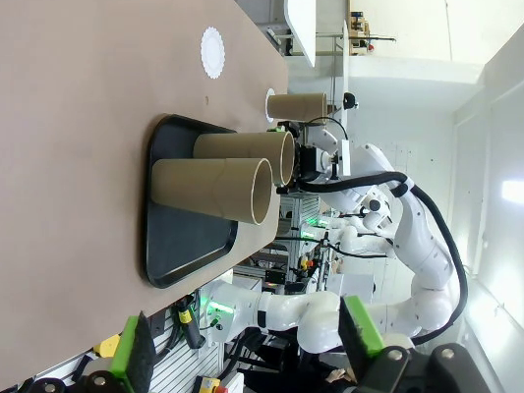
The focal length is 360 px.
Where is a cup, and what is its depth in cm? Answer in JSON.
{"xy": [231, 189], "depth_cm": 42.7}
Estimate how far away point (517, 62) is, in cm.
271.7
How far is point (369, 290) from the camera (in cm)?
237.2
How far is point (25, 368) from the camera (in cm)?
28.3
